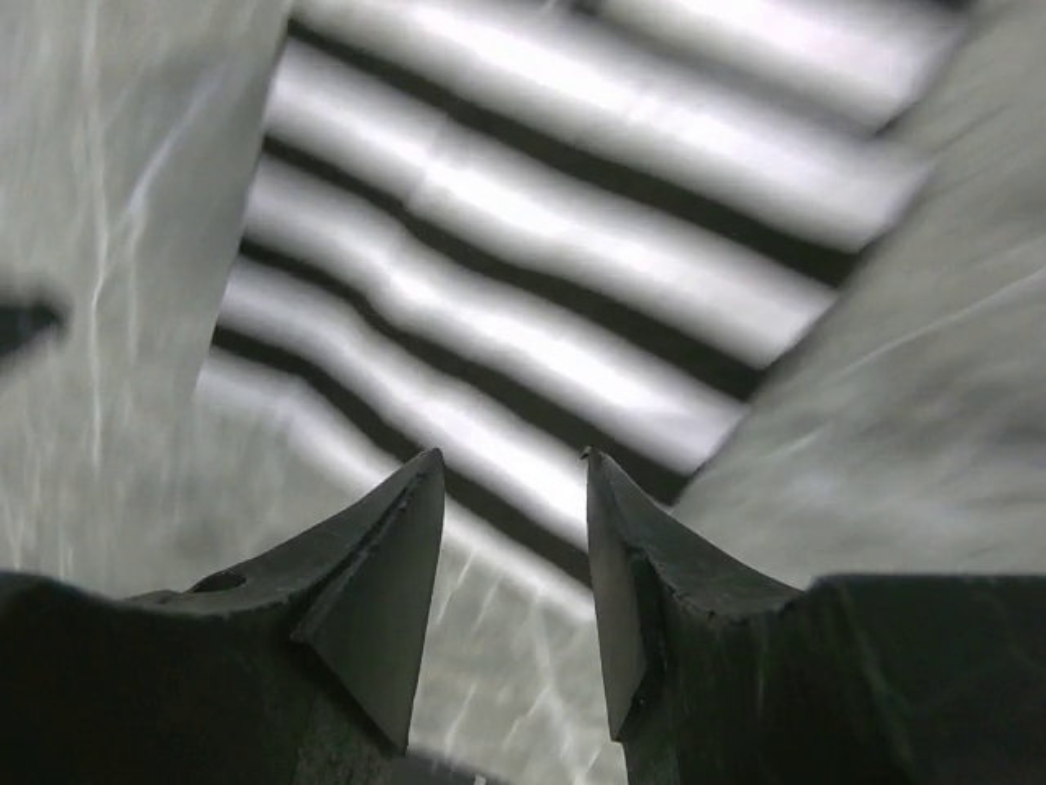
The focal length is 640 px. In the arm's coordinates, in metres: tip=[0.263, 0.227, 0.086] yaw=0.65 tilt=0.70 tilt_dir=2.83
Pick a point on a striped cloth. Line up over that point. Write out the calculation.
Striped cloth: pixel (546, 233)
Spot straight below the gripper: (620, 381)
Error right in the picture ≈ -0.027 m
Error up in the picture ≈ 0.047 m
Picture right, in the arm's axes = (cos(yaw), sin(yaw)) = (cos(0.65), sin(0.65)) = (0.796, 0.605)
Picture up, in the arm's axes = (-sin(yaw), cos(yaw)) = (-0.605, 0.796)
Move = error right · picture right + error up · picture up = -0.027 · (0.796, 0.605) + 0.047 · (-0.605, 0.796) = (-0.050, 0.021) m
Goal = tip + move = (0.263, 0.227) + (-0.050, 0.021) = (0.213, 0.248) m
Distance to move = √((-0.050)² + 0.021²) = 0.054 m
Lined up before the move (within 0.02 m)? 0.054 ≥ 0.02, so no
